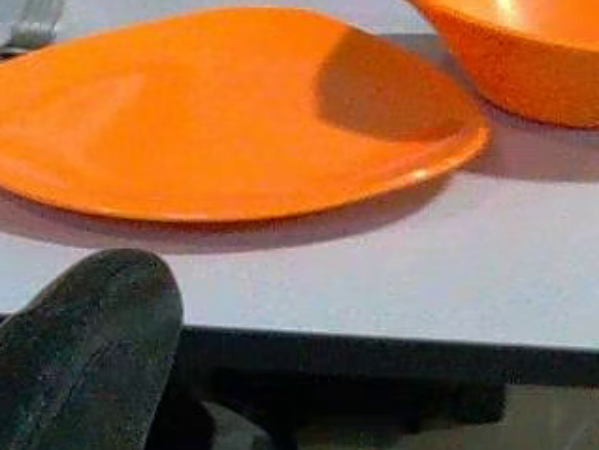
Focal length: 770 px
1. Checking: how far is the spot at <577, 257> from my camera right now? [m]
0.251 meters.
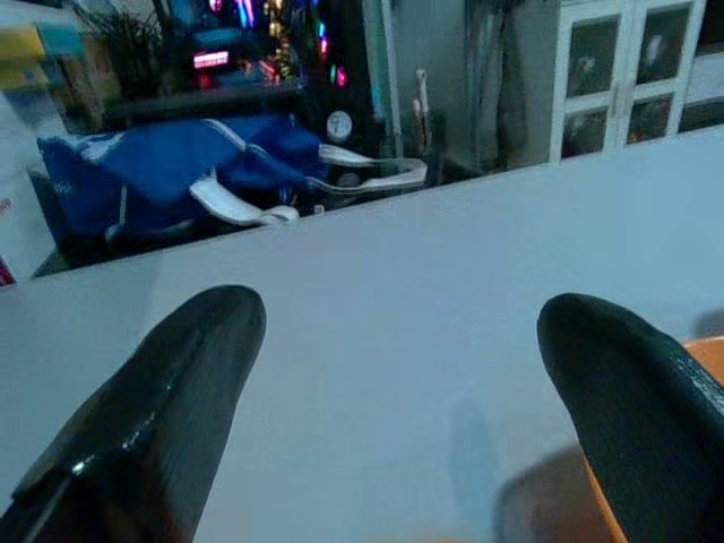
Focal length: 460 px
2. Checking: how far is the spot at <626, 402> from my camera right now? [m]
0.074 meters.
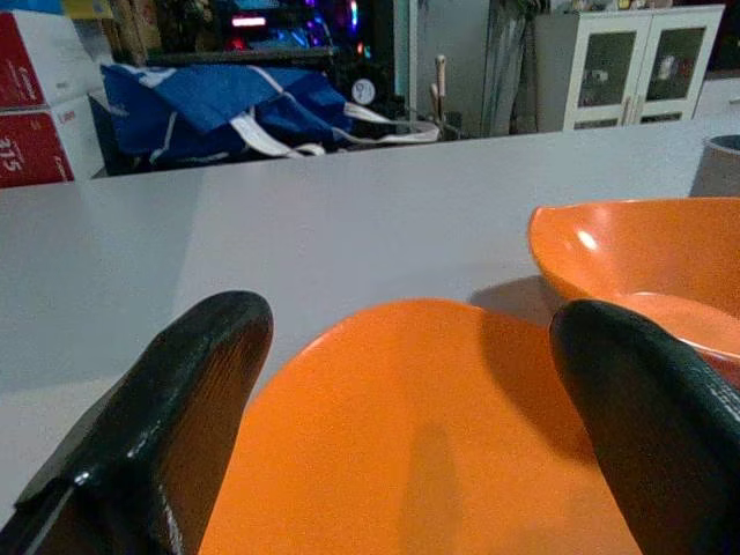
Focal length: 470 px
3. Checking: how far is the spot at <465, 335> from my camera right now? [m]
0.278 meters.
